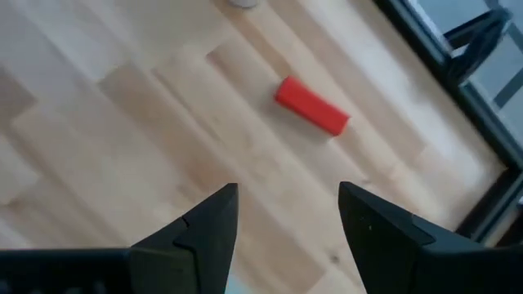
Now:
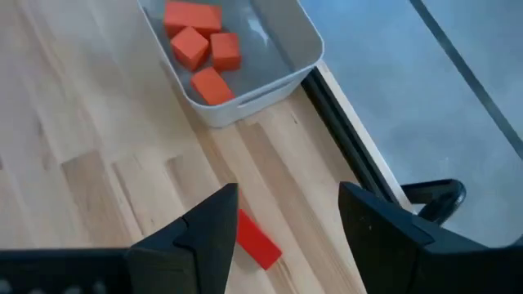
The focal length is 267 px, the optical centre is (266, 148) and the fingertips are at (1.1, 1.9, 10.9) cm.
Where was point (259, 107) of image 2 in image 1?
out of view
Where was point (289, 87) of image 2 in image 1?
out of view
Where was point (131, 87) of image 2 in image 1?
out of view
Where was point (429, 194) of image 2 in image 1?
[471, 32]
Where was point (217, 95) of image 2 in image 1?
out of view
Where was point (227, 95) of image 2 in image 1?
out of view
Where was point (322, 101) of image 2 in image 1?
out of view
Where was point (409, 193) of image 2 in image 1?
[451, 37]
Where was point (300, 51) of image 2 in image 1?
out of view
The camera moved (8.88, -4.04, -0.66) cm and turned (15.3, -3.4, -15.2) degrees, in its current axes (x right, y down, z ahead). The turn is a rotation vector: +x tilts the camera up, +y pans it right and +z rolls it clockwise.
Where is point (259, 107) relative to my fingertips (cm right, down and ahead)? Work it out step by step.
Match in image 1: out of view, so can't triangulate
Depth ≈ 30.3 cm
Right of the camera = (x - centre x) * depth / focal length = (259 - 266) * 30.3 / 267 = -0.8 cm
Down from the camera = (y - centre y) * depth / focal length = (107 - 148) * 30.3 / 267 = -4.7 cm
Offset = (right, down, depth) - fingertips = (-0.8, -4.7, 30.3) - (1.1, 1.9, 10.9) = (-1.9, -6.6, 19.4) cm
If I closed now, would that point be between the fingertips? no
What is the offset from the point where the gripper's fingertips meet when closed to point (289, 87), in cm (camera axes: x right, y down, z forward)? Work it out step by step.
Match in image 1: out of view, so can't triangulate
Depth ≈ 29.4 cm
Right of the camera = (x - centre x) * depth / focal length = (289 - 266) * 29.4 / 267 = 2.5 cm
Down from the camera = (y - centre y) * depth / focal length = (87 - 148) * 29.4 / 267 = -6.7 cm
Offset = (right, down, depth) - fingertips = (2.5, -6.7, 29.4) - (1.1, 1.9, 10.9) = (1.4, -8.6, 18.5) cm
If I closed now, would that point be between the fingertips? no
